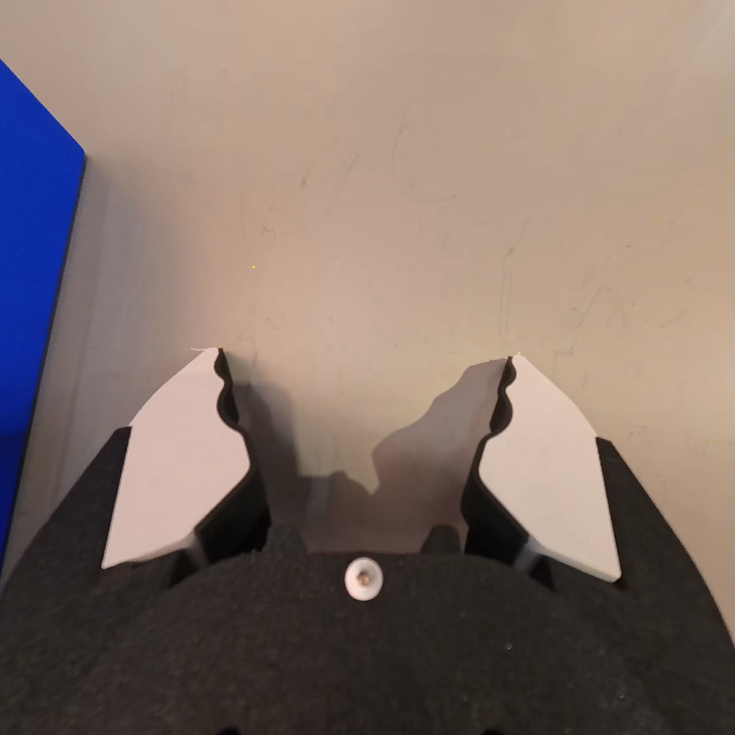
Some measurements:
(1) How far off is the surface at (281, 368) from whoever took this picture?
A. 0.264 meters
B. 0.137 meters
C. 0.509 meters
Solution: B
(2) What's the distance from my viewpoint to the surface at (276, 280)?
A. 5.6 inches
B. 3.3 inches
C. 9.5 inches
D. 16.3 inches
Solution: A
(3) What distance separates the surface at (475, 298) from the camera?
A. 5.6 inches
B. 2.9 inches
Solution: A
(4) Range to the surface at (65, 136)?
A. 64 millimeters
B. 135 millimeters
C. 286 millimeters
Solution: B
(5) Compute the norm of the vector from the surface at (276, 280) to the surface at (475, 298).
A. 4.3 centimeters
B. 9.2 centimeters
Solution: B
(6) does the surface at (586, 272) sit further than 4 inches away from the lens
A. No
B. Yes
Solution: B
